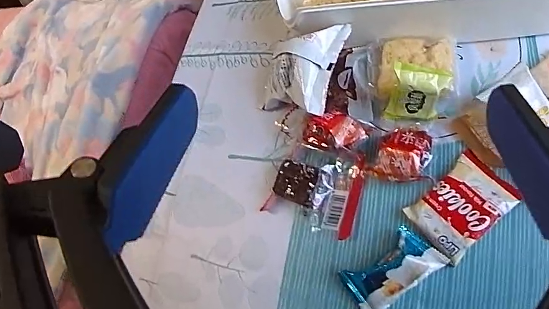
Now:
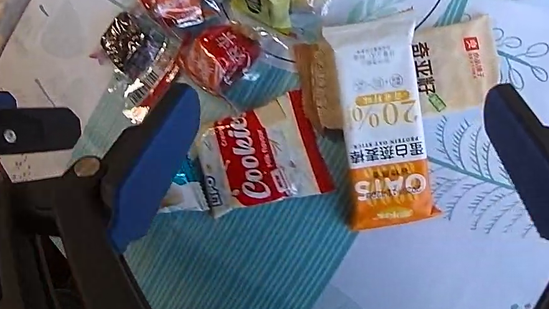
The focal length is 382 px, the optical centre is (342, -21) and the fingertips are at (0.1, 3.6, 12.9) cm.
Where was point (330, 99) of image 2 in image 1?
[494, 141]
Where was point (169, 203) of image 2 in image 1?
[417, 275]
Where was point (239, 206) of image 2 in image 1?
[472, 242]
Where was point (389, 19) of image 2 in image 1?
[510, 75]
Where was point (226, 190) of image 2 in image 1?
[458, 237]
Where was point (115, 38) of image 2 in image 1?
[295, 182]
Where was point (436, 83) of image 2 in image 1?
out of view
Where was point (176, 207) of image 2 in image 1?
[424, 274]
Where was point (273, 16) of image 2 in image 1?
[430, 108]
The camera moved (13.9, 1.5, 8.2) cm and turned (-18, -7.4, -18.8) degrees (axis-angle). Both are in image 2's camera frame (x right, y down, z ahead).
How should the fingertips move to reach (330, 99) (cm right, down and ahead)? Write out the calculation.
In image 1: (494, 141)
Lens distortion: too large to triangulate
Depth ≈ 21.9 cm
Right of the camera ≈ -0.7 cm
Down from the camera ≈ 7.1 cm
From the fingertips = (right, down, depth) - fingertips = (-0.7, 7.1, 21.9) - (0.1, 3.6, 12.9) = (-0.8, 3.5, 9.0) cm
Between the fingers? no
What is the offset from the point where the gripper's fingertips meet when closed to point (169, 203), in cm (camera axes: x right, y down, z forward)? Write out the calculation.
In image 1: (417, 275)
Lens distortion: too large to triangulate
Depth ≈ 19.8 cm
Right of the camera ≈ -11.2 cm
Down from the camera ≈ 14.5 cm
From the fingertips = (right, down, depth) - fingertips = (-11.2, 14.5, 19.8) - (0.1, 3.6, 12.9) = (-11.3, 10.9, 6.9) cm
Between the fingers? no
